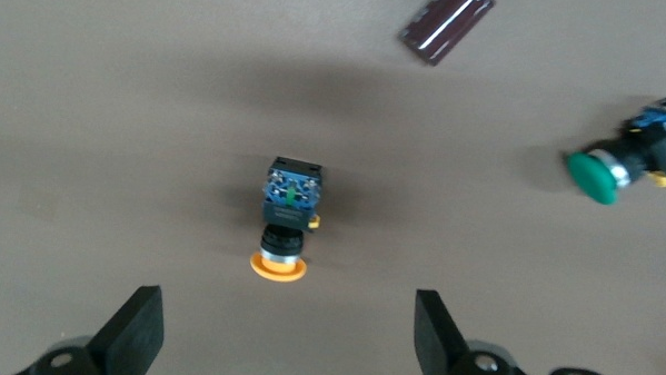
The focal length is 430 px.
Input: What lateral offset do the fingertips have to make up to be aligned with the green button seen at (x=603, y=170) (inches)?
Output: 7.4 inches to the right.
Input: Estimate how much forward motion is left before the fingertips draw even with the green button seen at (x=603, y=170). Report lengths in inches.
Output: 4.1 inches.
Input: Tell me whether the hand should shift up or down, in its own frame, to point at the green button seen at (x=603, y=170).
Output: Up.
